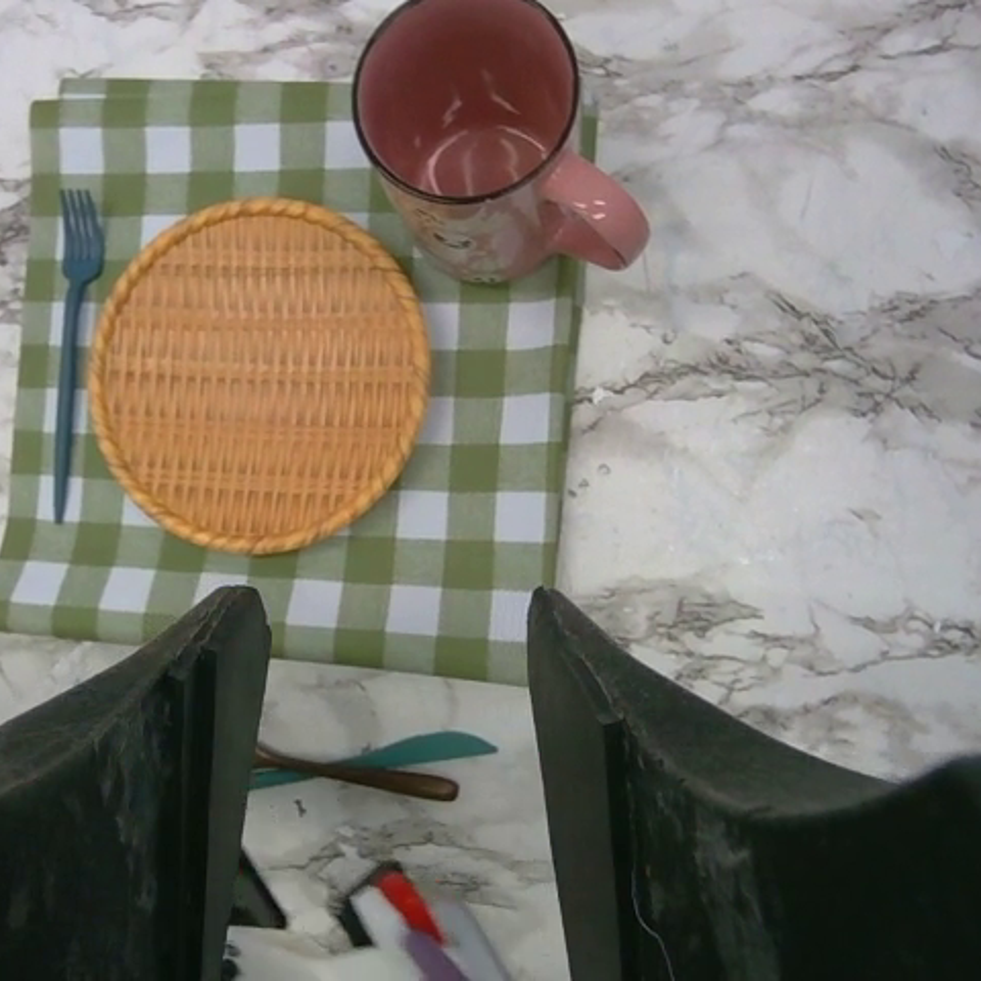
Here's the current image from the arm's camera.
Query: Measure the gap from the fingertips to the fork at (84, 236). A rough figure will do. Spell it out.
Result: sixteen inches
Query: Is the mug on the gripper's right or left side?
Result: right
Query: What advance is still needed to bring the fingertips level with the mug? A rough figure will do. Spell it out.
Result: twelve inches
